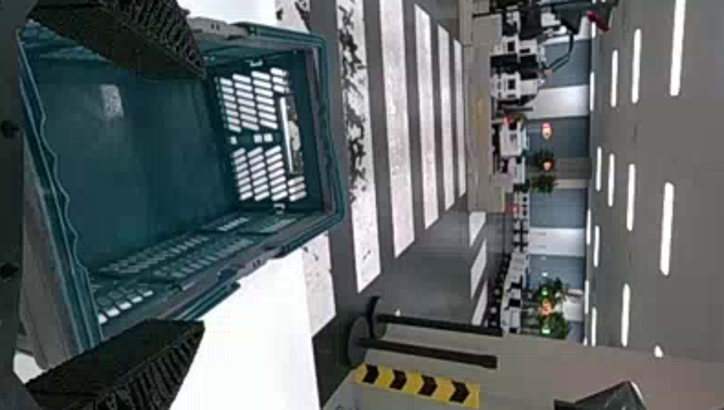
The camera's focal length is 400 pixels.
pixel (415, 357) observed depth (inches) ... 106.7
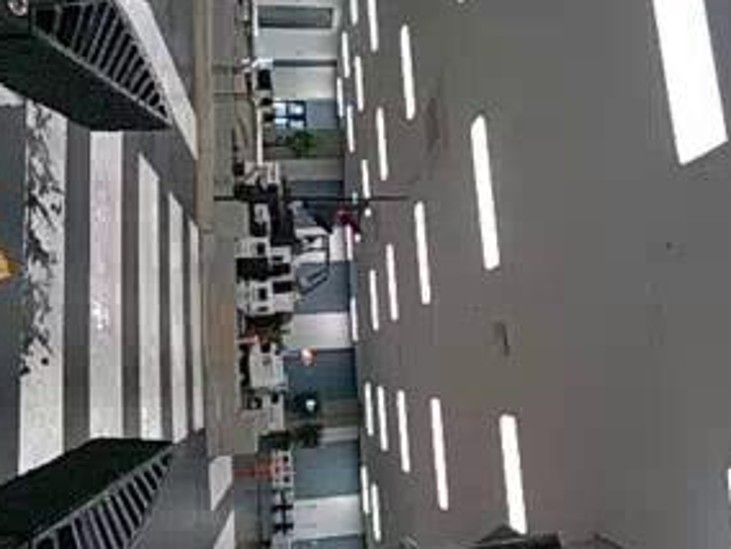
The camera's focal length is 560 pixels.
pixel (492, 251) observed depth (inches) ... 177.1
